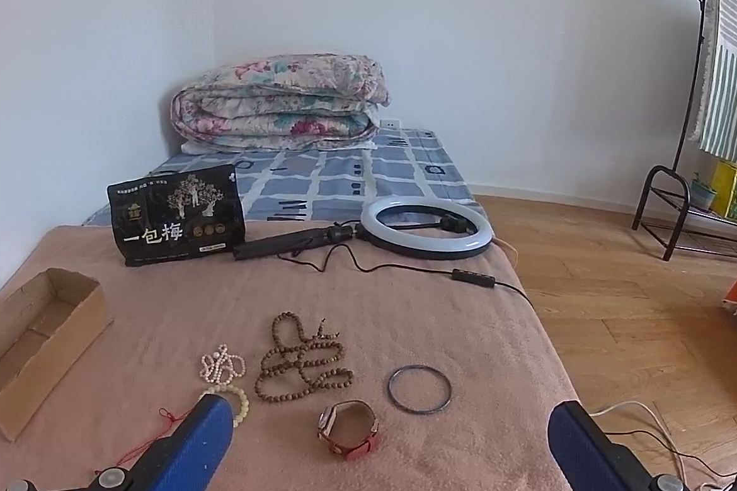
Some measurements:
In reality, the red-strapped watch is 2in wide.
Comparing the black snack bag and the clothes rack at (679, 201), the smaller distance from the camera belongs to the black snack bag.
